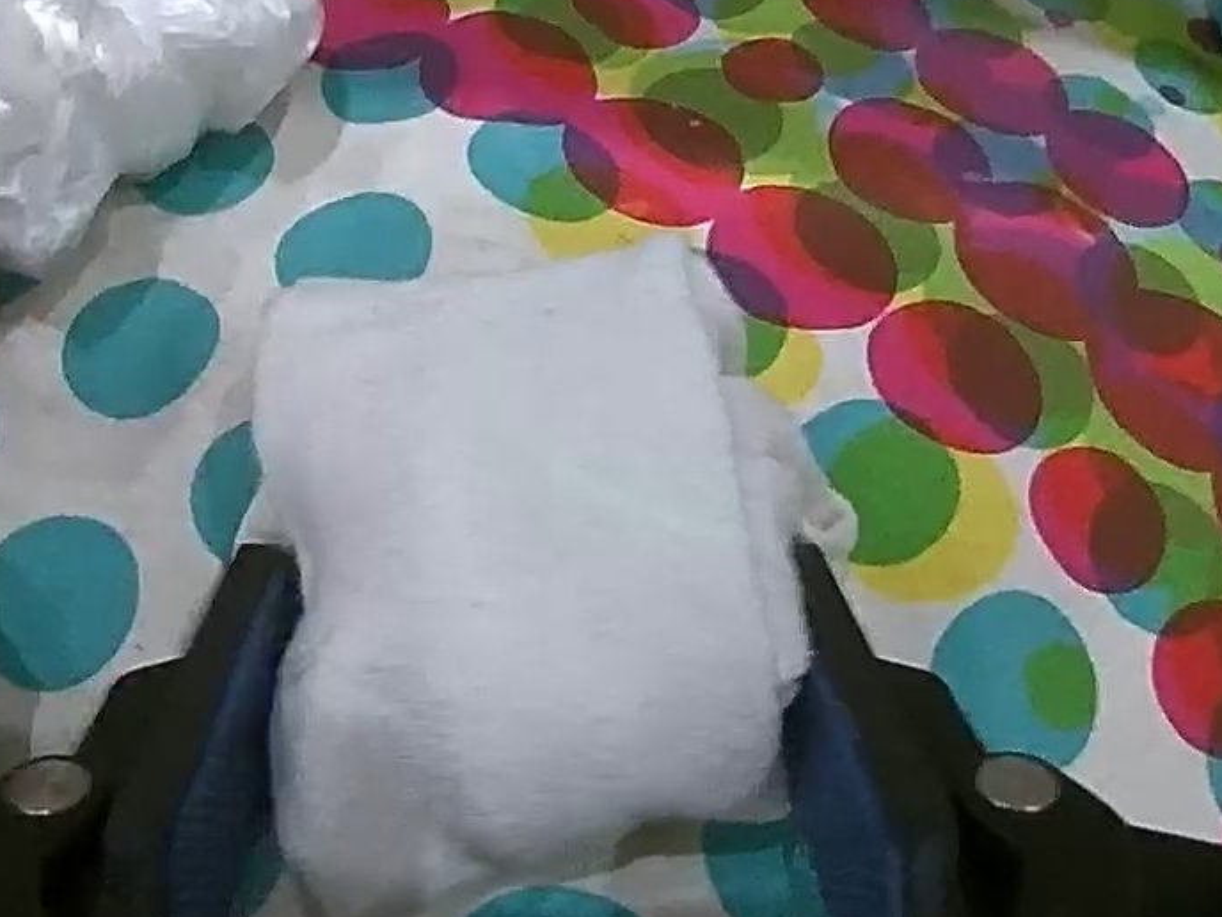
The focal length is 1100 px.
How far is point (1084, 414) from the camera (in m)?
0.147
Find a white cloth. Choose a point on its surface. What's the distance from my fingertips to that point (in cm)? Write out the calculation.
Where the fingertips would meet: at (526, 601), depth ~ 12.9 cm
White cloth: at (555, 628), depth ~ 9.4 cm
Forward = object depth - fingertip depth = 9.4 - 12.9 = -3.5 cm
Right of the fingertips ~ 0.2 cm
Down from the fingertips ~ -0.8 cm
Distance = sqrt(forward**2 + right**2 + down**2) = sqrt((-3.5)**2 + 0.2**2 + (-0.8)**2) = 3.6 cm
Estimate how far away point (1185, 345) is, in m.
0.155
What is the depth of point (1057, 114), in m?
0.190
